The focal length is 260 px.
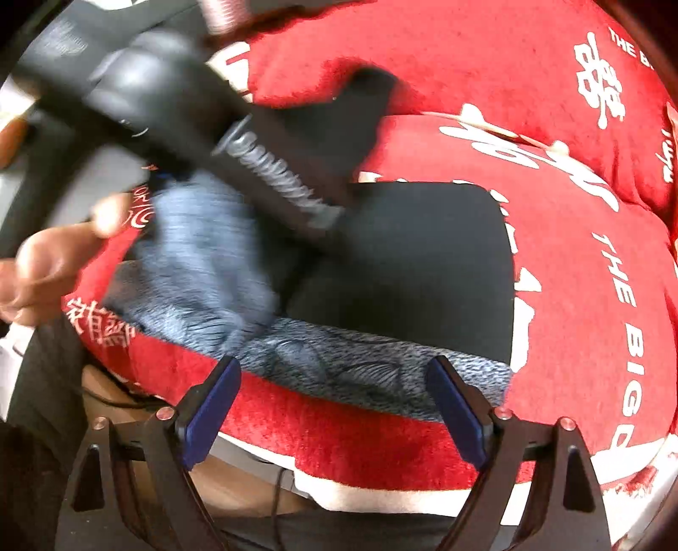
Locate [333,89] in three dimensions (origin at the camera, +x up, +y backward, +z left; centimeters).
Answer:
(36.2, -37.7, 0.1)

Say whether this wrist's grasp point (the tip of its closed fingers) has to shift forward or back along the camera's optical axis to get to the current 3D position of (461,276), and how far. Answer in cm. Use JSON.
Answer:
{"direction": "forward", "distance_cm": 2.9}

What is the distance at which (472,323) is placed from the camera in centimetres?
14.1

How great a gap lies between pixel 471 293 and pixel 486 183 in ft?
0.590

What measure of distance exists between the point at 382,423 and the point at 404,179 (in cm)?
23.7

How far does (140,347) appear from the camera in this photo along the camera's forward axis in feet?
0.755

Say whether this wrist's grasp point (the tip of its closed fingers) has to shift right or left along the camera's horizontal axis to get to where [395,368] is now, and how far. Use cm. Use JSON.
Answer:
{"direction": "right", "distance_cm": 3.3}

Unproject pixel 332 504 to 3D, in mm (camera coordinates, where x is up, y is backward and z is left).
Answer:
(-144, -130, 1)

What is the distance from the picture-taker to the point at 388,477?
0.126 metres

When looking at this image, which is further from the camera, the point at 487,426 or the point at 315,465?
the point at 315,465

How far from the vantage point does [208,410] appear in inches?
2.92

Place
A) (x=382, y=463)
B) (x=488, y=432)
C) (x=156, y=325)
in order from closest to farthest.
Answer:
(x=488, y=432) < (x=382, y=463) < (x=156, y=325)

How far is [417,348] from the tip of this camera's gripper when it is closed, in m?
0.047

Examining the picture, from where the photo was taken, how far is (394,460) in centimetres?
13.0

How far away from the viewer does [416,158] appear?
0.288 m

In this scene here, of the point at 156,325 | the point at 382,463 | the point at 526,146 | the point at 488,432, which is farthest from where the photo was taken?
the point at 526,146

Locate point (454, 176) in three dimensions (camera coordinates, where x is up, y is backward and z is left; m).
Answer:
(0.127, -0.257, -0.137)

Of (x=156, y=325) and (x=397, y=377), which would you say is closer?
(x=397, y=377)

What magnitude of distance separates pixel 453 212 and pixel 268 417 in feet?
0.687

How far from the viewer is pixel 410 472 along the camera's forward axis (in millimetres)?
123

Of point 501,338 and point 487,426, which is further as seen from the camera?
point 501,338

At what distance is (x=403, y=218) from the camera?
0.624ft

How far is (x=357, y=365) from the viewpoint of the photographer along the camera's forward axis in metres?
0.143

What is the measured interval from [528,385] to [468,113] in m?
0.431

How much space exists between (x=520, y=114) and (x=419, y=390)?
473 millimetres

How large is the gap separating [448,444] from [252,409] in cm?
13.9

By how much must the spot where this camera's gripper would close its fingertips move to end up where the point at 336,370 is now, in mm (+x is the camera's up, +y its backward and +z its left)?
(-11, -17, 0)
